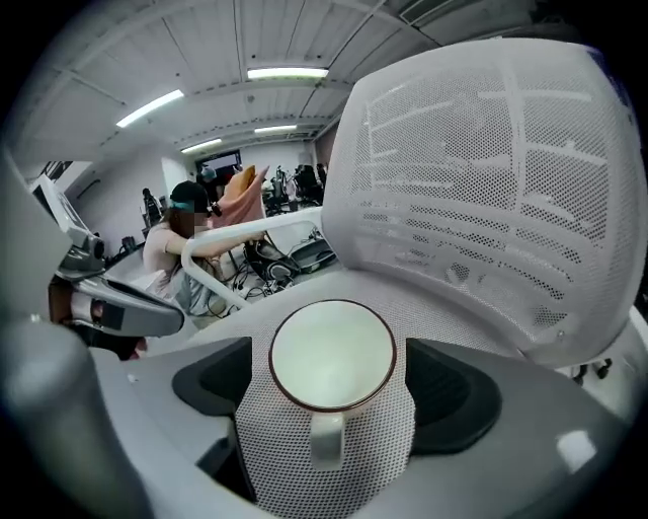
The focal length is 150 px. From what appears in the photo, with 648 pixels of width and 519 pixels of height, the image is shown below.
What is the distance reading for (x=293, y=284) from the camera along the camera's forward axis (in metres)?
0.881

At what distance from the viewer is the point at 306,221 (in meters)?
0.309

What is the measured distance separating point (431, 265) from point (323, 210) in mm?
218

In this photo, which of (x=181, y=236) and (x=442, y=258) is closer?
(x=442, y=258)

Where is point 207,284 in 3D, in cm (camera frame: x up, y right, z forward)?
(-3.6, -21.0, 23.7)

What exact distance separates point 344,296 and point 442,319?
162mm

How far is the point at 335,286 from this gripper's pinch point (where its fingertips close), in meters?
0.194

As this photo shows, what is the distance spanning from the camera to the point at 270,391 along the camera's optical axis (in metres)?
0.140

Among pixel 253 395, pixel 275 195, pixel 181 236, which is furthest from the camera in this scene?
pixel 275 195

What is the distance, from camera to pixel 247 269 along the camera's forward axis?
4.115 ft

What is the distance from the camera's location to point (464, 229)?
6.01 inches

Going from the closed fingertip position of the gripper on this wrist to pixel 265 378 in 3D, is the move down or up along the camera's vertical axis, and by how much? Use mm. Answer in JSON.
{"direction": "down", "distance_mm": 85}

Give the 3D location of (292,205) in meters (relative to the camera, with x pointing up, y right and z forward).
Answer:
(1.638, -0.871, 4.034)

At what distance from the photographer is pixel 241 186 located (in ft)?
4.094

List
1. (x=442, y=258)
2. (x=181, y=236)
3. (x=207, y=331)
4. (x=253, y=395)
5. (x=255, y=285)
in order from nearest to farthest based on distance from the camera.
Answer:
(x=253, y=395)
(x=442, y=258)
(x=207, y=331)
(x=181, y=236)
(x=255, y=285)

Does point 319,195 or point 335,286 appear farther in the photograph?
point 319,195

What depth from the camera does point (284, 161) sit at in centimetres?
496.2

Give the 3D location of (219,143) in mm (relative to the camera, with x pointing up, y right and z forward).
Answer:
(3893, -3354, 3589)

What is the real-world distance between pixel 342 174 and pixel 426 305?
0.868 feet

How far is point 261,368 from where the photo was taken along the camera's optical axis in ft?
0.545

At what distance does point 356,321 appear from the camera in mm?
97

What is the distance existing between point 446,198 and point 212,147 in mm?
6502

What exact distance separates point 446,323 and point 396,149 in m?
0.265

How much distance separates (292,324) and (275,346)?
0.017m

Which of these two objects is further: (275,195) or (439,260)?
(275,195)

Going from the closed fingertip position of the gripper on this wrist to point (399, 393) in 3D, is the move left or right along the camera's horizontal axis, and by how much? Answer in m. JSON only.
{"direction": "right", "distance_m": 0.085}

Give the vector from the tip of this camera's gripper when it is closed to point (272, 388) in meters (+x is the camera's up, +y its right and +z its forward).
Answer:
(-0.089, -0.051, 0.036)
